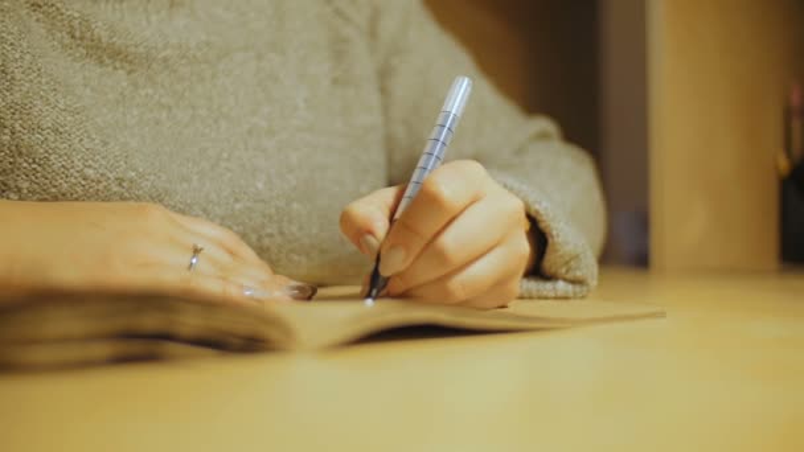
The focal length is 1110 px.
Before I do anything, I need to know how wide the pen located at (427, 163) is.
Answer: 0.4 in.
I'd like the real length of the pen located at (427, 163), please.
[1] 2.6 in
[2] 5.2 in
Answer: [2]
